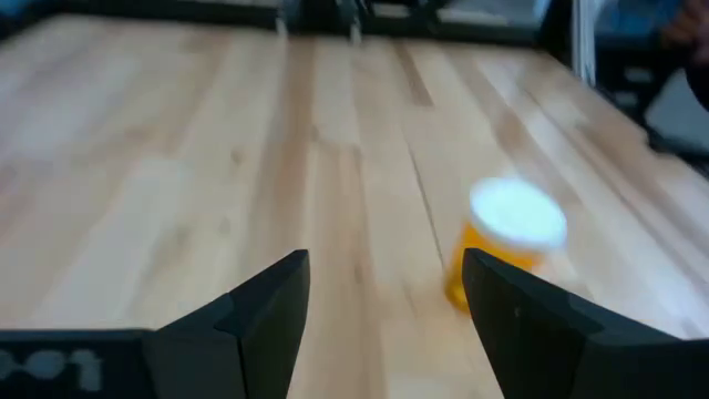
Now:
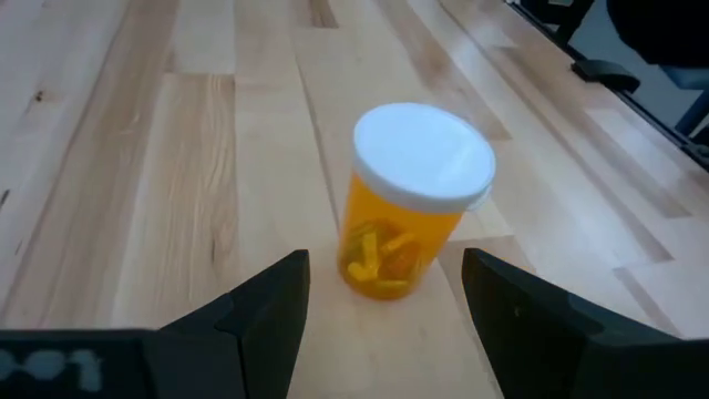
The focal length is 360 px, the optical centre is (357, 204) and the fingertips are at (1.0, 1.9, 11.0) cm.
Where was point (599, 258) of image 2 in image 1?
[662, 307]
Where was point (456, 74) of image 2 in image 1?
[532, 145]
